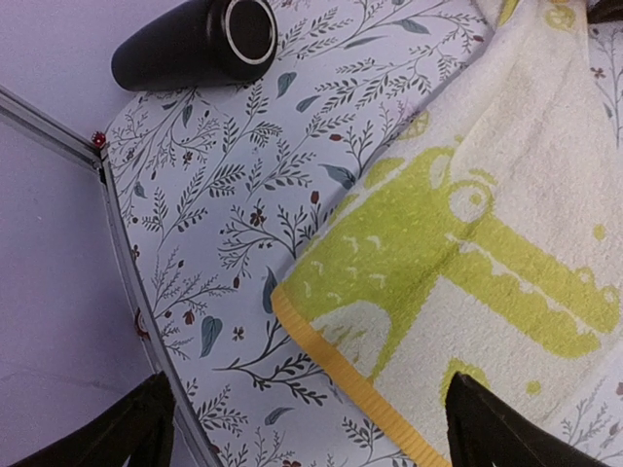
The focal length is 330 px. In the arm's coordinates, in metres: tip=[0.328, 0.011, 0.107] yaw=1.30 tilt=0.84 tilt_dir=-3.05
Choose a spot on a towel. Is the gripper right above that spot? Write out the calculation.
Towel: pixel (468, 258)
Where the gripper would land: (373, 368)
Gap right in the image ≈ 0.061 m
Gap up in the image ≈ 0.061 m
Image right, in the arm's axes = (cos(yaw), sin(yaw)) = (cos(1.30), sin(1.30)) = (0.267, 0.964)
Image up, in the arm's axes = (-sin(yaw), cos(yaw)) = (-0.964, 0.267)
Move = gap right · image right + gap up · image up = 0.061 · (0.267, 0.964) + 0.061 · (-0.964, 0.267) = (-0.043, 0.075) m
Target = tip + move = (0.328, 0.011) + (-0.043, 0.075) = (0.285, 0.086) m
Length of the move = √((-0.043)² + 0.075²) = 0.086 m
Lined up (within 0.02 m)? 0.086 ≥ 0.02, so no
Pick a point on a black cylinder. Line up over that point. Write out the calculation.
Black cylinder: pixel (208, 43)
Where the gripper would land: (373, 368)
Gap right in the image ≈ -0.099 m
Gap up in the image ≈ 0.235 m
Image right, in the arm's axes = (cos(yaw), sin(yaw)) = (cos(1.30), sin(1.30)) = (0.267, 0.964)
Image up, in the arm's axes = (-sin(yaw), cos(yaw)) = (-0.964, 0.267)
Move = gap right · image right + gap up · image up = -0.099 · (0.267, 0.964) + 0.235 · (-0.964, 0.267) = (-0.253, -0.033) m
Target = tip + move = (0.328, 0.011) + (-0.253, -0.033) = (0.075, -0.022) m
Length of the move = √((-0.253)² + (-0.033)²) = 0.255 m
Lined up before moving (within 0.02 m)? 0.255 ≥ 0.02, so no
